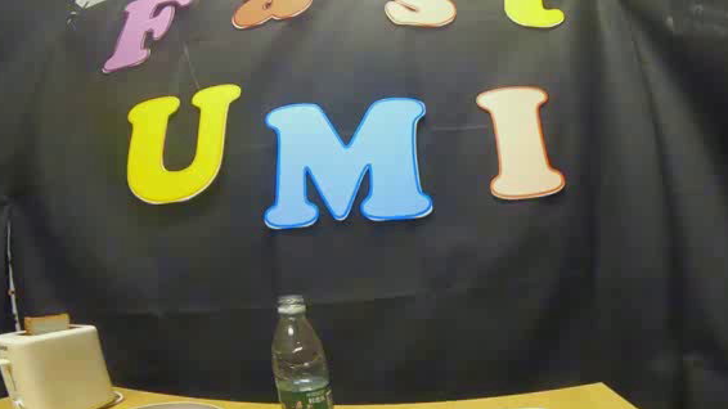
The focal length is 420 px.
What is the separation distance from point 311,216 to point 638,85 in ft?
2.720

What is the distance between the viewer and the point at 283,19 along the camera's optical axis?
1.026 meters

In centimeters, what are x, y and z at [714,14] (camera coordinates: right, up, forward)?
(67.7, 52.1, 58.5)

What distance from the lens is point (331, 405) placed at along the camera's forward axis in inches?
17.63

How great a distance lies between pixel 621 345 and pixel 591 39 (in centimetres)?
90.8

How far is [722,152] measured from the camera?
61.4 centimetres

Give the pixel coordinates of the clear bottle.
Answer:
(301, 365)

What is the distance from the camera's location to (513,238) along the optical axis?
83.1cm

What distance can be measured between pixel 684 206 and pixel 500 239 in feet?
1.323

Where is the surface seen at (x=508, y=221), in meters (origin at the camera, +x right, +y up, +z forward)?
(0.299, -0.039, 0.840)

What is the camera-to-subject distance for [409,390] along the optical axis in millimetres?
772

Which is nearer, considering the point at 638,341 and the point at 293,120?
the point at 638,341

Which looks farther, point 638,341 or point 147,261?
point 147,261

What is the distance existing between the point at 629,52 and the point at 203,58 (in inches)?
42.97

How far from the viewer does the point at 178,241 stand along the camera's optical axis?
0.887 metres

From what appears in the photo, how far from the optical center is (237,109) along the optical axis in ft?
3.146

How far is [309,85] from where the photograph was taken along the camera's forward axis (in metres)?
0.959
